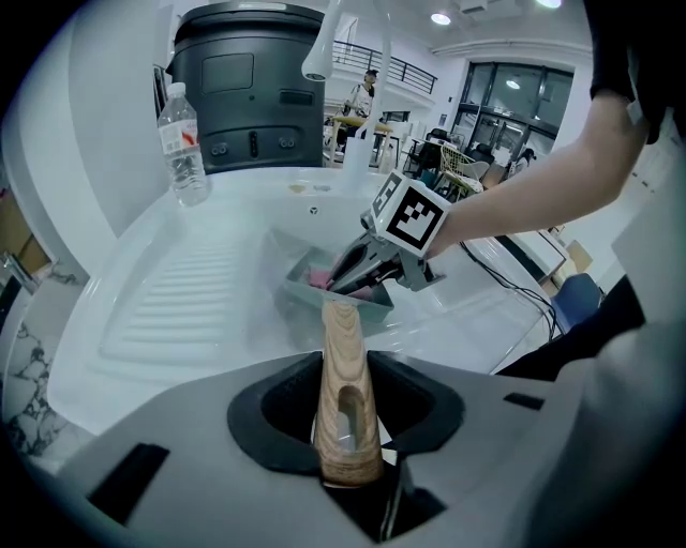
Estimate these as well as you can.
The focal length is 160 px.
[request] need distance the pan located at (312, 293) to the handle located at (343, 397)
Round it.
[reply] 14 centimetres
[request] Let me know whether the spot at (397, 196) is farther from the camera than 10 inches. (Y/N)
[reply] N
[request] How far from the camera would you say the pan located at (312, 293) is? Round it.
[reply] 21 centimetres
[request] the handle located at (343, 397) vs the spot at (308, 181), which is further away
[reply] the spot at (308, 181)
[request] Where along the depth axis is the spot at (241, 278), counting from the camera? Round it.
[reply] 19 centimetres
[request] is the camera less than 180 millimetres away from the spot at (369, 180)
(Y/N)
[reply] N
